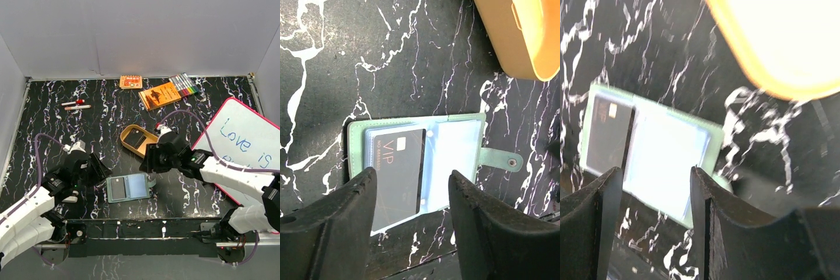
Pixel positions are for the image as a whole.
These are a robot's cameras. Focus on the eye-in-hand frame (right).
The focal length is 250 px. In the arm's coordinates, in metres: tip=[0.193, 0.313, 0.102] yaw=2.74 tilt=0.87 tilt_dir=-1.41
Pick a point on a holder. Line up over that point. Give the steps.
Holder: at (664, 155)
Where the gripper would land: (710, 148)
Offset right in the image ≈ -0.045 m
Offset up in the image ≈ -0.010 m
Image right, in the arm's axes = (cos(yaw), sin(yaw)) = (cos(2.74), sin(2.74)) = (-0.920, 0.391)
Image up, in the arm's axes = (-sin(yaw), cos(yaw)) = (-0.391, -0.920)
Move = offset right × image right + offset up × image up = -0.045 × (-0.920, 0.391) + (-0.010) × (-0.391, -0.920) = (0.045, -0.008) m
New position = tip + move = (0.193, 0.313) + (0.045, -0.008) = (0.238, 0.305) m
Distance to move = √(0.045² + (-0.008)²) = 0.046 m
Lined up already (within 0.02 m)? 0.046 ≥ 0.02, so no
